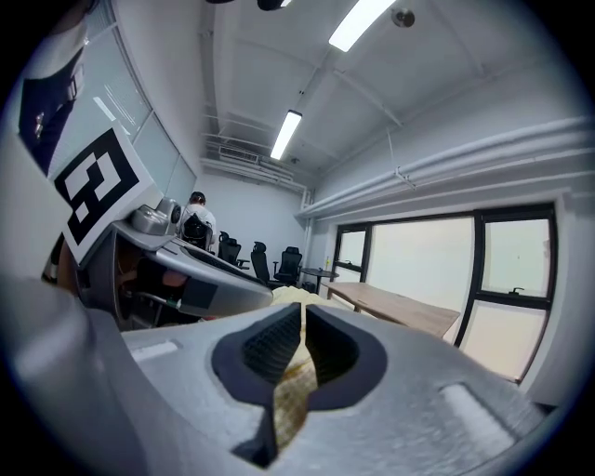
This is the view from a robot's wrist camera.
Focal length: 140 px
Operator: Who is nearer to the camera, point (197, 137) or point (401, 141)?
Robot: Point (401, 141).
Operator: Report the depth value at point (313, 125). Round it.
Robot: I'd estimate 2.3 m.
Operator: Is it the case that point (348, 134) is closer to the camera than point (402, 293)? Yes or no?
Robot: No
